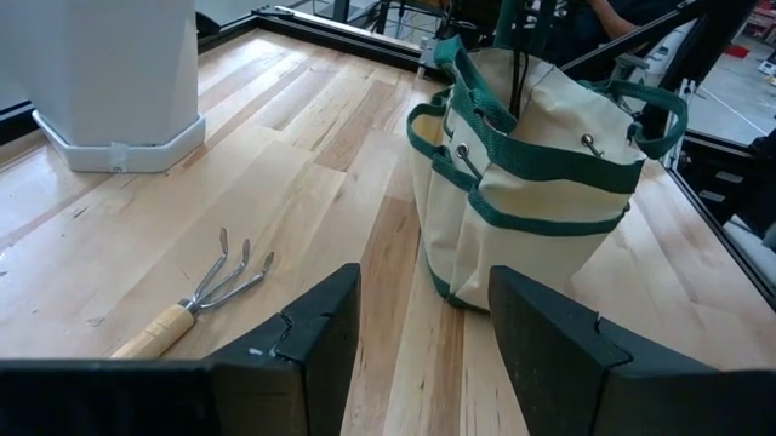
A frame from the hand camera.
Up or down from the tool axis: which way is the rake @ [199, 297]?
down
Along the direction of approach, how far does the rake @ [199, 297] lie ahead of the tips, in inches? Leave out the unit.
4.7
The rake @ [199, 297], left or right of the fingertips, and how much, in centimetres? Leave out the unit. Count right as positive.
-13.2
